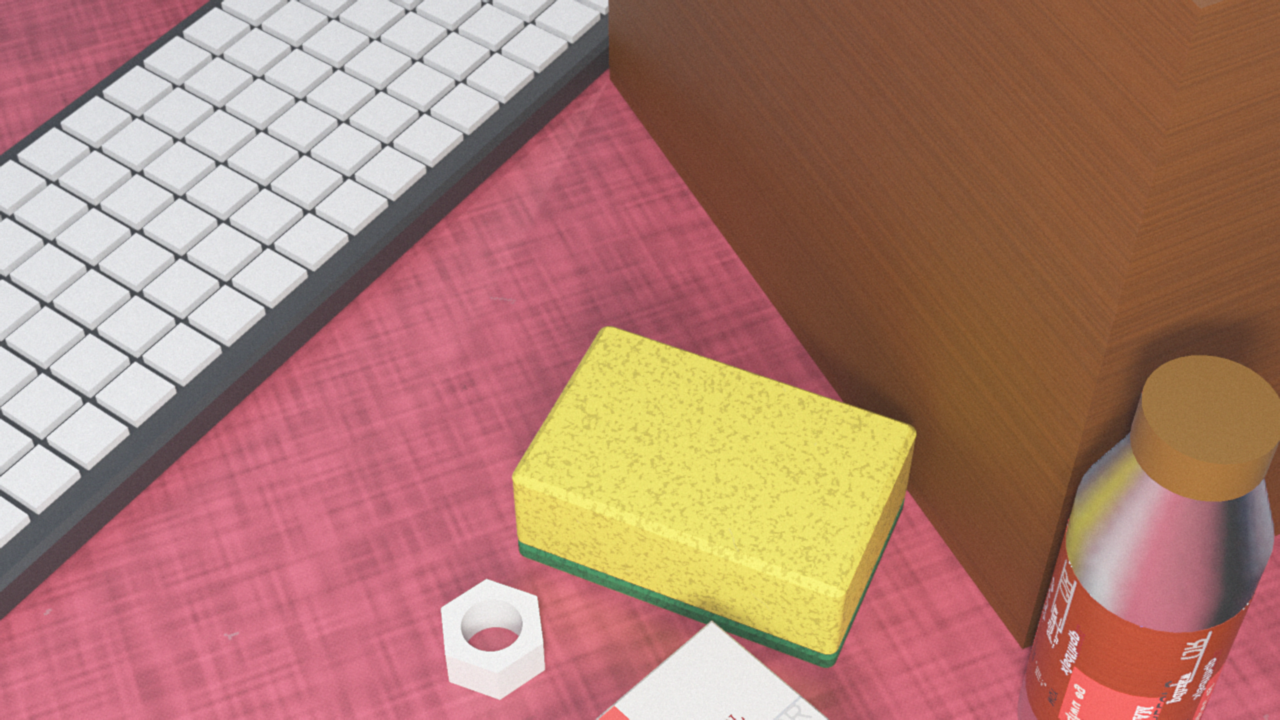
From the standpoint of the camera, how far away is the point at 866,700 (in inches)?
20.19

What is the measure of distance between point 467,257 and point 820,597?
7.33 inches

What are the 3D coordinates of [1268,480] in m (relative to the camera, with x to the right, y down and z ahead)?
(0.169, 0.032, 0.518)

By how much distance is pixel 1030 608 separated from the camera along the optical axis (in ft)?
1.672

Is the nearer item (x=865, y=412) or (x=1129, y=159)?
(x=1129, y=159)

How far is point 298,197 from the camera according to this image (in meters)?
0.613

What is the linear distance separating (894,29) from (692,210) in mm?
173

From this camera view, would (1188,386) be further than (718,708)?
No

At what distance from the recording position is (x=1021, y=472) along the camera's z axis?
0.487m

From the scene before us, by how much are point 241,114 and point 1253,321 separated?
0.341 metres

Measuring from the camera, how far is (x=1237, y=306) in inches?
17.42

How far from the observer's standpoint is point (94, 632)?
1.728 ft

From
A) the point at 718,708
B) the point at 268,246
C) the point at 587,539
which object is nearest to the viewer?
the point at 718,708

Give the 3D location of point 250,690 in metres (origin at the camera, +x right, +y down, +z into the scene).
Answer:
(-0.104, 0.088, 0.515)

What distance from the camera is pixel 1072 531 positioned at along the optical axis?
444 millimetres

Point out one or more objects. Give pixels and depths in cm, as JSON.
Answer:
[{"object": "sponge", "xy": [714, 493], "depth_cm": 51.1}, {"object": "bottle", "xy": [1160, 552], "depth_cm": 42.2}]

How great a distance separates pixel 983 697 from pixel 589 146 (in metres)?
0.240

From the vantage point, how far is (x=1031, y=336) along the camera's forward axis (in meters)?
0.458
